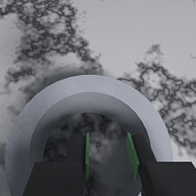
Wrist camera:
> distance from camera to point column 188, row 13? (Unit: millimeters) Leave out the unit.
238
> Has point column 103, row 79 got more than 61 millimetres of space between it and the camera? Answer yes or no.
yes
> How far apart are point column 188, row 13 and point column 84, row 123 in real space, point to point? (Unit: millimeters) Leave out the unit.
187
